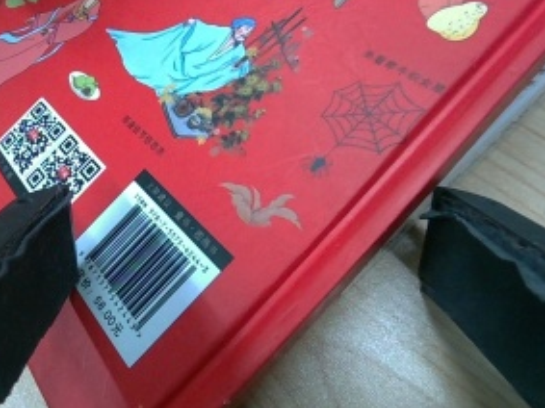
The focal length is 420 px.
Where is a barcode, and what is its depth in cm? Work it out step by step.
Position in the image: (143, 264)
Endpoints: (112, 291), (168, 238)
Apparent span = √((168 - 112)² + (291 - 238)²) = 77 px
Physical span ≈ 1.6 cm
Distance = focal length · physical span / apparent span = 420 · 1.6 / 77 = 8.7 cm
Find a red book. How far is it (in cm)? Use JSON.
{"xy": [249, 93], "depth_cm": 10.0}
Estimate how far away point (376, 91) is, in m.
0.090
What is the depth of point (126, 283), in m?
0.089
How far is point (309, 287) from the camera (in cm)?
7.7
